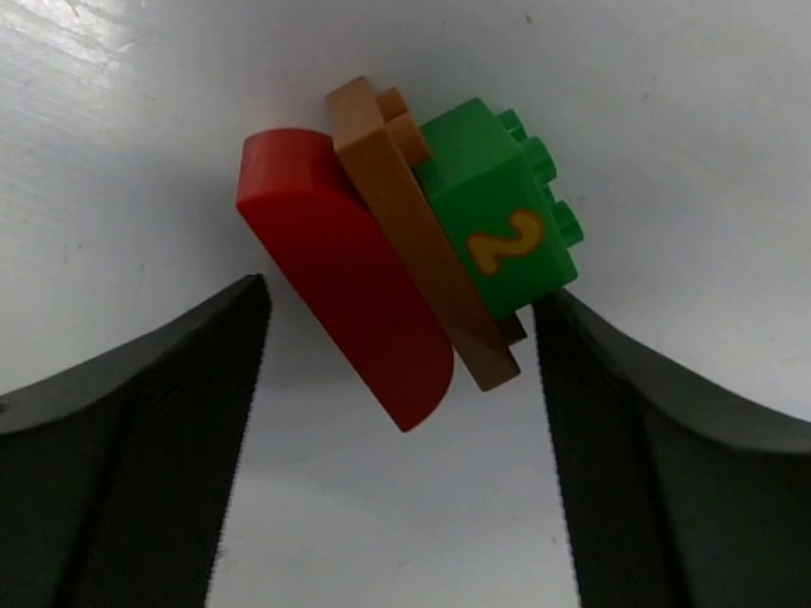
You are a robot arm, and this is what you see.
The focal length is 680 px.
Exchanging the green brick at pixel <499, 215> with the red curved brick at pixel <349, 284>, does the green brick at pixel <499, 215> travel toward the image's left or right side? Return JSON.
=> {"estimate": "left"}
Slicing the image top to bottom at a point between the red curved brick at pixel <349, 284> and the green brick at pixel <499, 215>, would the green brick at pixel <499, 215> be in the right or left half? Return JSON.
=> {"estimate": "right"}
